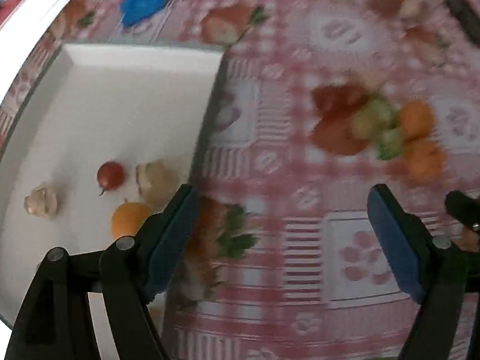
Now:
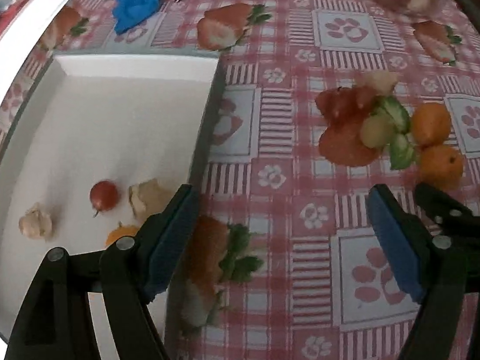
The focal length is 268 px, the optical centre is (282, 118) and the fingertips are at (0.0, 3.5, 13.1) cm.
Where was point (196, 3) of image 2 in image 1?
[201, 1]
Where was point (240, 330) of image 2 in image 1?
[235, 304]
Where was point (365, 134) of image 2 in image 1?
[355, 127]
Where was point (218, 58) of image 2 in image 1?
[222, 52]
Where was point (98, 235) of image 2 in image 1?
[104, 212]
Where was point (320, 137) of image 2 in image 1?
[314, 128]
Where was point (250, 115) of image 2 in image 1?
[249, 106]
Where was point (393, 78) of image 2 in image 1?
[383, 78]
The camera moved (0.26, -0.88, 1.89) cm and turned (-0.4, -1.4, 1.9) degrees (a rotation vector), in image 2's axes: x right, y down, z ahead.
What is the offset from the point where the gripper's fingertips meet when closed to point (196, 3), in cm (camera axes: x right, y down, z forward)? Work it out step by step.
In image 1: (201, 1)
Lens distortion: too large to triangulate
Estimated depth ≈ 30.1 cm
Right of the camera ≈ -10.7 cm
Down from the camera ≈ -14.4 cm
Offset = (right, down, depth) - fingertips = (-10.7, -14.4, 30.1) - (0.0, 3.5, 13.1) = (-10.7, -17.9, 17.0) cm
Between the fingers? no
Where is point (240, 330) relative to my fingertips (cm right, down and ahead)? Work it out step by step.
In image 1: (235, 304)
Lens distortion: too large to triangulate
Estimated depth ≈ 12.8 cm
Right of the camera ≈ -2.6 cm
Down from the camera ≈ 13.3 cm
Offset = (right, down, depth) - fingertips = (-2.6, 13.3, 12.8) - (0.0, 3.5, 13.1) = (-2.6, 9.8, -0.3) cm
Between the fingers? no
